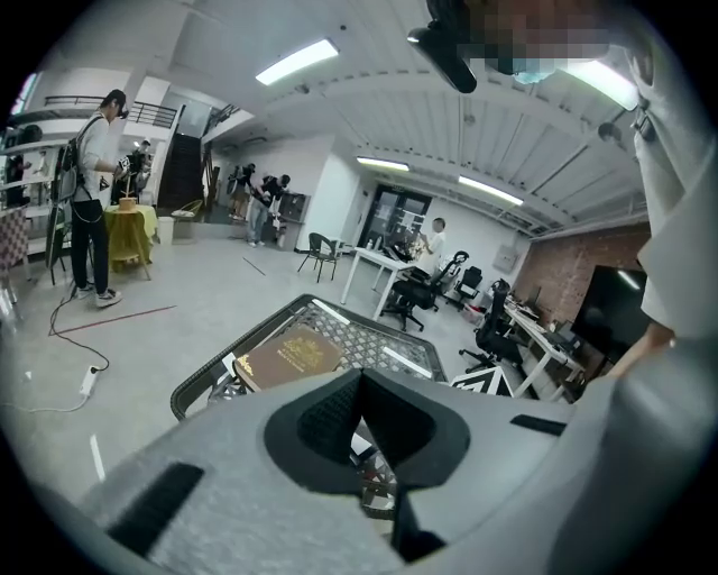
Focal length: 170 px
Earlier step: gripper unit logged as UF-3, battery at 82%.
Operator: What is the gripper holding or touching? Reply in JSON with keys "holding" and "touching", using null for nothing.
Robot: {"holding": null, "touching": null}
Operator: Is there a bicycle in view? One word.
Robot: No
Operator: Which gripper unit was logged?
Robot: Unit UF-3
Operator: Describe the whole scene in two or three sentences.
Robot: A fisheye view shows a bright, open indoor workspace with a pale floor, white walls, a brick wall and strip lights on the ceiling. Several people stand around the room among desks and black office chairs, and one person leans in close at the upper right. In front of the gripper is a dark, patterned surface with a brown book-like object on it.
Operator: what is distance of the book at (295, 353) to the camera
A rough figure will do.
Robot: 354 mm
